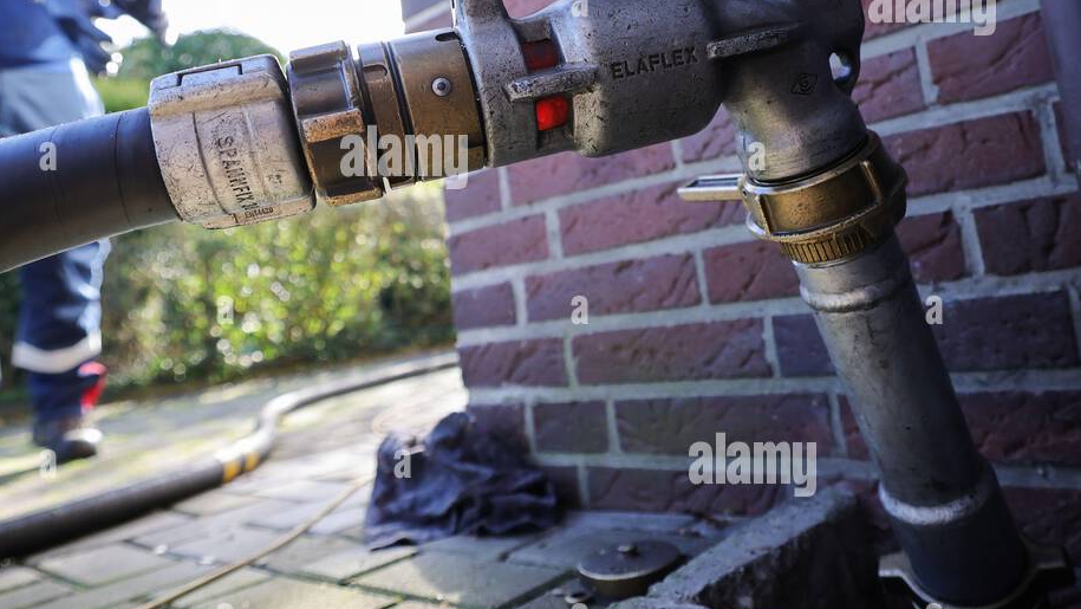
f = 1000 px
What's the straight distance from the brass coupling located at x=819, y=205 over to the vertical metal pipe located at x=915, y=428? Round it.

16 cm.

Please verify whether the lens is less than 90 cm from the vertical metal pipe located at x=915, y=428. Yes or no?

Yes.

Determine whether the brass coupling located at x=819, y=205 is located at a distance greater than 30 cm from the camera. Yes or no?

Yes.

